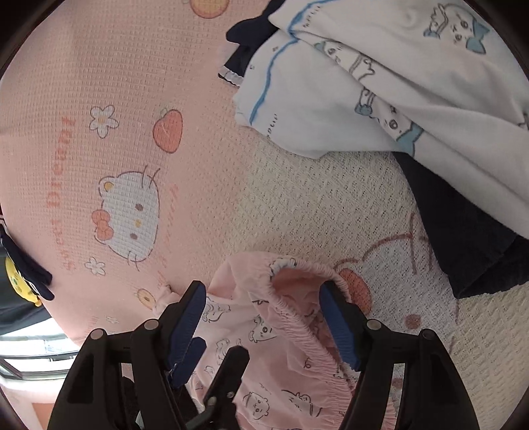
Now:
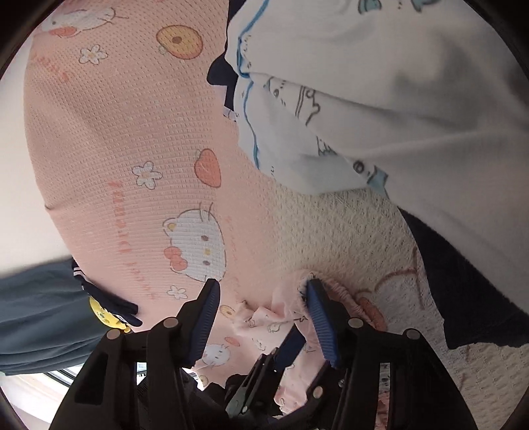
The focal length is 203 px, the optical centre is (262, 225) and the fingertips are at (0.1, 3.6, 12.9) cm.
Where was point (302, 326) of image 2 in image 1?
[261, 310]
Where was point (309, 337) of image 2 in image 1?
[270, 324]
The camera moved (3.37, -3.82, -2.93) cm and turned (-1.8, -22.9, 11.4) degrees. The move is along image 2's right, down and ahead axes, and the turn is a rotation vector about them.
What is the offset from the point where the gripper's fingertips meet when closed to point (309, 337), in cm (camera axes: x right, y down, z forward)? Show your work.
In image 1: (270, 324)
Lens distortion: large, but it has little effect on this depth
Corrected for the turn = (270, 324) rotated by (1.8, 22.9, -11.4) degrees = (378, 315)
Shift in x = 378 - 309 = 69 px
Pixels from centre = 378 - 262 = 116 px
Depth = (focal length × move right - pixels from centre × move ahead) / shift = (203 × 3.37 - 116 × (-2.93)) / 69 = (684.11 - (-339.88)) / 69 = 1023.99 / 69 = 14.8 cm
Right of the camera ≈ 3.9 cm
Down from the camera ≈ 9.4 cm
From the fingertips = (right, down, depth) - fingertips = (3.9, 9.4, 14.8) - (0.1, 3.6, 12.9) = (3.8, 5.8, 1.9) cm
Between the fingers? no
